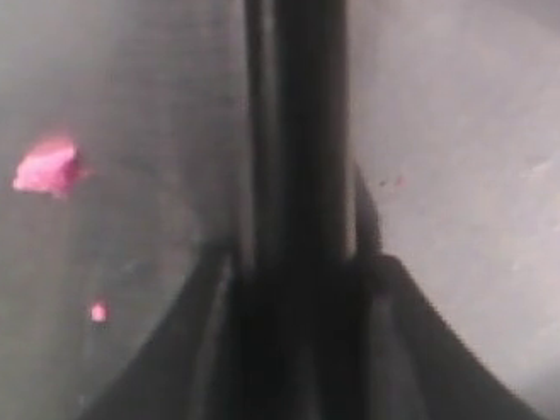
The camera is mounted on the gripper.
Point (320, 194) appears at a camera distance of 0.110 meters.
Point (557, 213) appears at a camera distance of 0.126 meters.
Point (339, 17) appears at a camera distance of 0.107 meters.
